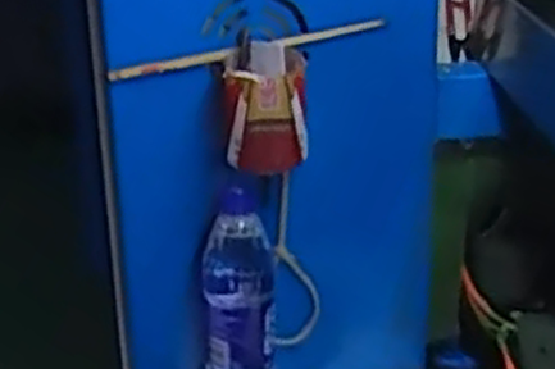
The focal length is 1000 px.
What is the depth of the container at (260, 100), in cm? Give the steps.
Edges: (263, 41), (267, 177)
Physical size ≈ 11.1 cm
Size in the image = √((267 − 263)² + (177 − 41)²) = 136 px
Depth = focal length × physical size ÷ size in the image = 1000 × 11.1 ÷ 136 = 81.6 cm
